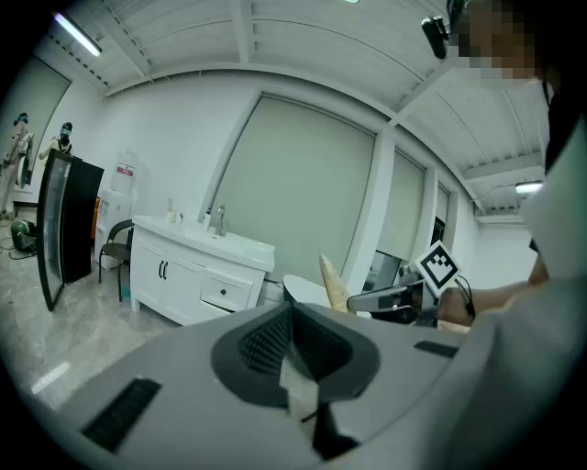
How far does the spot at (353, 165) lie from the point of view of this shot? Use m. Format: JSON Answer: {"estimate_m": 1.49}
Which one's nearer, the spot at (238, 285) or the spot at (336, 158)? Format: JSON Answer: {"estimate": "spot at (238, 285)"}
How far is the spot at (379, 180) from where the picture was taken? Use m. Format: JSON Answer: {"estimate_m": 1.36}
How far from the camera would you say the spot at (250, 195) is? Use m. Format: JSON Answer: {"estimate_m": 1.34}
Straight-line distance, the spot at (336, 158) to the spot at (238, 285)? Use m. Format: JSON Answer: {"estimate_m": 1.61}
Depth to the spot at (339, 140), please. Use m. Format: JSON Answer: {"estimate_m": 1.46}
Report the depth value at the spot at (312, 120). Use m. Format: JSON Answer: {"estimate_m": 1.40}
